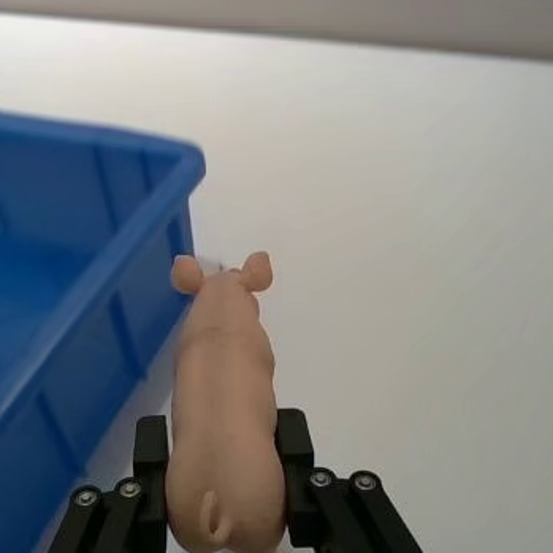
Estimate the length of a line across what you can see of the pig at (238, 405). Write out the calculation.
Actual size ≈ 2.7 cm
Edges: (171, 405), (276, 405)
Size in pixels = 276 - 171 = 105 px
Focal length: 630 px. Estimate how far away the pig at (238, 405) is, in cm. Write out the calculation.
Depth = focal length × actual size / size in pixels = 630 × 2.7 / 105 = 16.2 cm
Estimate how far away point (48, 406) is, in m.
0.197
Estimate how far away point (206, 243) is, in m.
0.324
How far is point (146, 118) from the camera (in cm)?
42.5
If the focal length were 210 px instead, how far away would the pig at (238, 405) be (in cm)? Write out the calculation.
Depth = focal length × actual size / size in pixels = 210 × 2.7 / 105 = 5.4 cm
